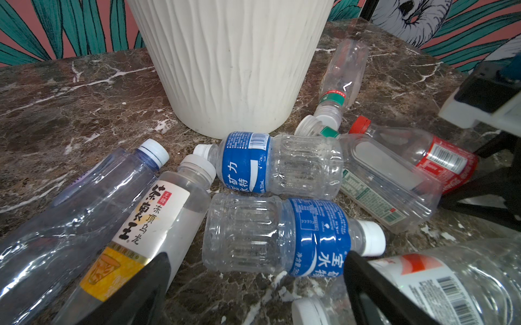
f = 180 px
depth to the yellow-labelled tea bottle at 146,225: 14.3 centimetres
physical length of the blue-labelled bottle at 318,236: 15.9 centimetres
